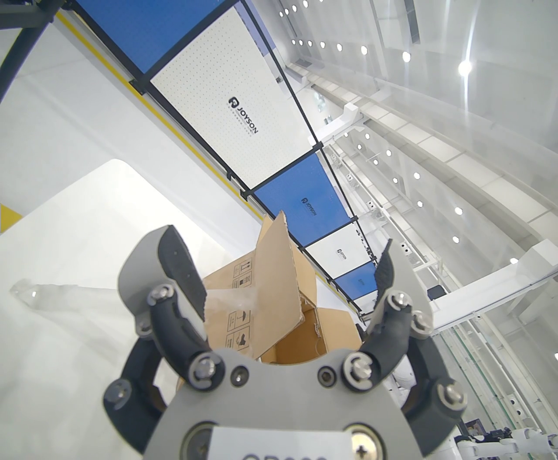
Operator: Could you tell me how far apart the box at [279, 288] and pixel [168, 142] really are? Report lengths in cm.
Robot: approx. 198.2 cm
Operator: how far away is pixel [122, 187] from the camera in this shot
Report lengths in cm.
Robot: approx. 42.8 cm
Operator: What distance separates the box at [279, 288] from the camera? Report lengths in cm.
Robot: approx. 29.5 cm
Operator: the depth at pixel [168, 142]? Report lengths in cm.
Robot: approx. 177.6 cm
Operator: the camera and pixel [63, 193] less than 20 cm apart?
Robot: no
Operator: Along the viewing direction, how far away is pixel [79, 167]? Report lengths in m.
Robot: approx. 0.972 m
